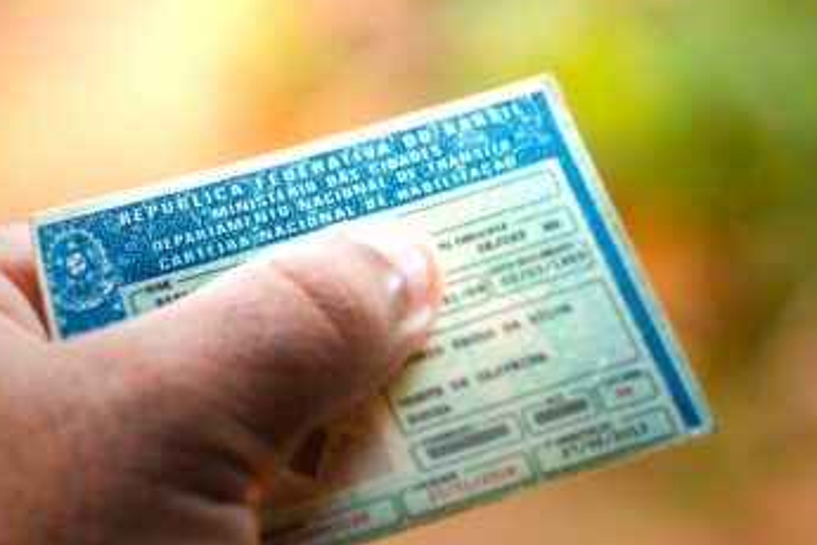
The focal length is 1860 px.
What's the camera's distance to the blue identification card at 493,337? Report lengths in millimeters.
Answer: 274 mm
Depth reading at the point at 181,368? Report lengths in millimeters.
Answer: 246 mm
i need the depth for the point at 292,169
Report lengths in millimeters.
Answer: 286 mm
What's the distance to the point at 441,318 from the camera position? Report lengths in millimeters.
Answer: 274 mm
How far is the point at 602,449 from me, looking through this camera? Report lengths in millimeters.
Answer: 270 mm
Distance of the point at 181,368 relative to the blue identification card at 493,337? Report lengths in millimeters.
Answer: 52 mm
